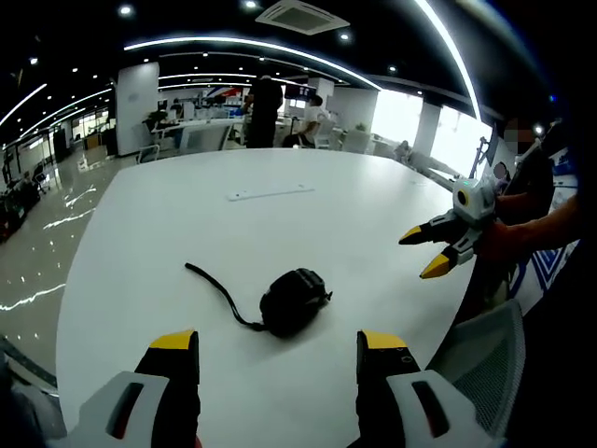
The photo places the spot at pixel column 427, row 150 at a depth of 3.64 m.
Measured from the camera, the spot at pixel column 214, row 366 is 0.20 m away.
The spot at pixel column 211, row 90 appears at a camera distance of 4.84 m.
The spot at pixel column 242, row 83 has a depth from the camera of 4.92 m.
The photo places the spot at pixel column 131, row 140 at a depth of 3.28 m.
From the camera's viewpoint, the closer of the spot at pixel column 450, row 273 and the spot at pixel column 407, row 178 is the spot at pixel column 450, row 273.
